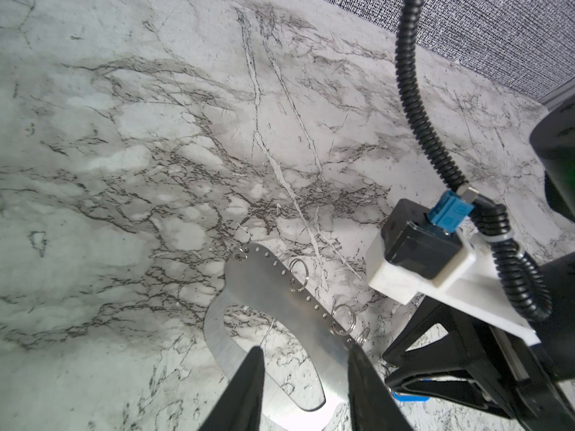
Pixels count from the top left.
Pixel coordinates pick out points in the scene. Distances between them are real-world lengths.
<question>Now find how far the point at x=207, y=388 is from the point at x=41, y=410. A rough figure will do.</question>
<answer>84 mm.</answer>
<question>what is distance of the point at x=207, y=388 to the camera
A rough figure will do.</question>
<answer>164 mm.</answer>
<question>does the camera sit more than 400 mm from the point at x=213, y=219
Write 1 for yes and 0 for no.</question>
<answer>0</answer>
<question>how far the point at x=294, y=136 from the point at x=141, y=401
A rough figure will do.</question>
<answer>233 mm.</answer>
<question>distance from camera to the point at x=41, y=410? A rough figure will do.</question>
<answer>138 mm.</answer>
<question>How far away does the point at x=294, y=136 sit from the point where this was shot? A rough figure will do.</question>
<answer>257 mm.</answer>
